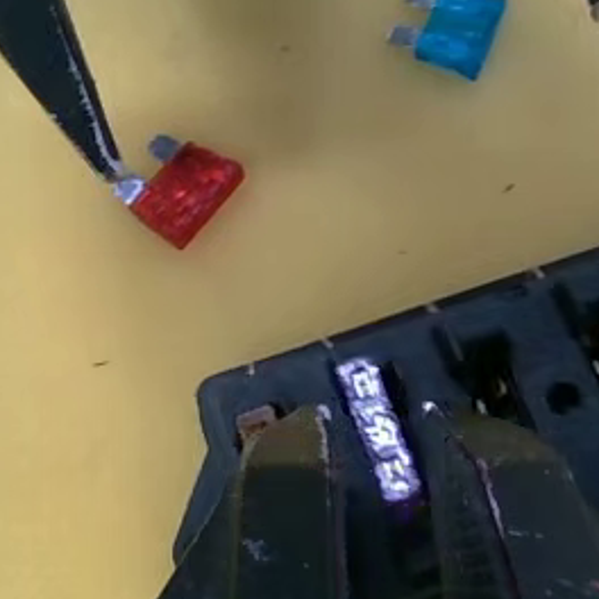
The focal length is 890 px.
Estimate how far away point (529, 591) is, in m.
0.07
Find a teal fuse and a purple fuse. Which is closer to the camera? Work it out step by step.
Teal fuse: pixel (463, 19), depth ≈ 16.8 cm
Purple fuse: pixel (361, 384), depth ≈ 12.0 cm
Compare the depths: 12.0 < 16.8
Closer to the camera: purple fuse
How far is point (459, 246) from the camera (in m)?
0.15
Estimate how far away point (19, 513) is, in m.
0.14
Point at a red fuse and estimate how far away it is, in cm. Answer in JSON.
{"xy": [196, 180], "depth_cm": 15.8}
